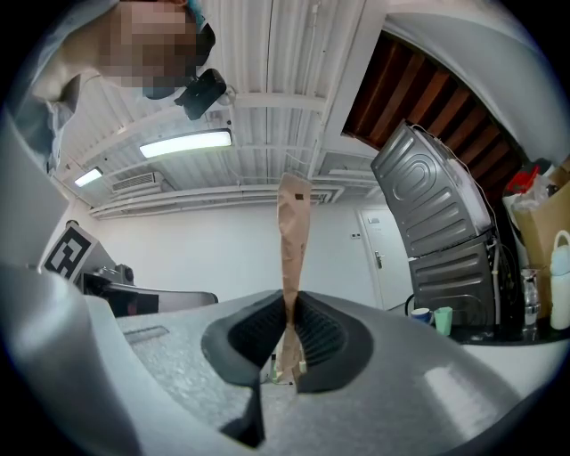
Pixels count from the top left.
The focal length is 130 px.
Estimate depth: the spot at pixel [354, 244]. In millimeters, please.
The depth is 2315 mm.

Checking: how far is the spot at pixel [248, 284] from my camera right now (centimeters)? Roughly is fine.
Looks like 188 cm.

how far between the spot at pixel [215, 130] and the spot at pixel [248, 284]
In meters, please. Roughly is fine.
It's about 2.03 m.

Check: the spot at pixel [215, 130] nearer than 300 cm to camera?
yep

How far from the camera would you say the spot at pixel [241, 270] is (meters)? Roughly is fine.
1.95 m, roughly.

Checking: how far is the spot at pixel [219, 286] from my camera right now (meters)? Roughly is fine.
It's about 1.82 m away.

